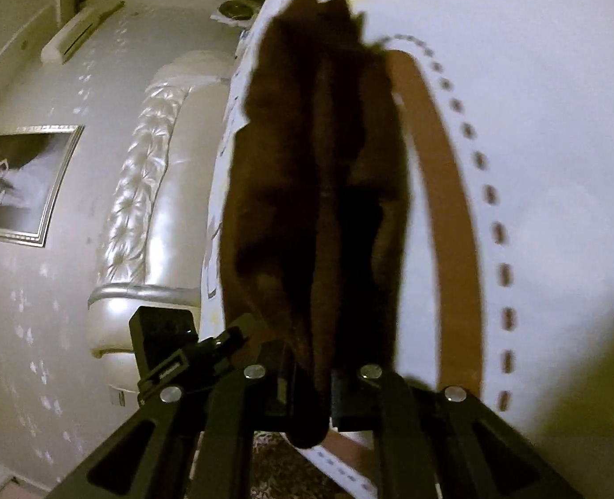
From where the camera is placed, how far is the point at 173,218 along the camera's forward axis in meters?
1.083

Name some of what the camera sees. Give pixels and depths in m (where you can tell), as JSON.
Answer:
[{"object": "quilted white headboard", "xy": [146, 177], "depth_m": 1.140}, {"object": "bed sheet", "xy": [557, 164]}]

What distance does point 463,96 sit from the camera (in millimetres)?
81

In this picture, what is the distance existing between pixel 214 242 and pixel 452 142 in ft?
2.428

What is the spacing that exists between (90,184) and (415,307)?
6.005 ft

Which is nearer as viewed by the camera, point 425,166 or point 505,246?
point 505,246

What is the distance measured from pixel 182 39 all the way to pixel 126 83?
702 mm

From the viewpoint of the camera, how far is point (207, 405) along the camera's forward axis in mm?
69

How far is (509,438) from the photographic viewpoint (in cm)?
4.2

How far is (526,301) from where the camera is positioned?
0.189 ft

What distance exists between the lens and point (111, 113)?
138.2 cm

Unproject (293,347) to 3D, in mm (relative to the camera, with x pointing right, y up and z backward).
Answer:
(-5, -37, -98)

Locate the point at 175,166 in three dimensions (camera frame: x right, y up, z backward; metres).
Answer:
(-0.630, 0.396, -1.159)

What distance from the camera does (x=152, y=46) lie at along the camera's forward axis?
161.2 centimetres

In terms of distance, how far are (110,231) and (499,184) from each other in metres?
1.407

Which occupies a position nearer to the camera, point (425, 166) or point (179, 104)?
point (425, 166)

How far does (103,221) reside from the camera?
1243mm

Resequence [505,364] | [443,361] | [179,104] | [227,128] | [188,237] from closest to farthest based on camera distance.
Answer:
1. [505,364]
2. [443,361]
3. [227,128]
4. [188,237]
5. [179,104]
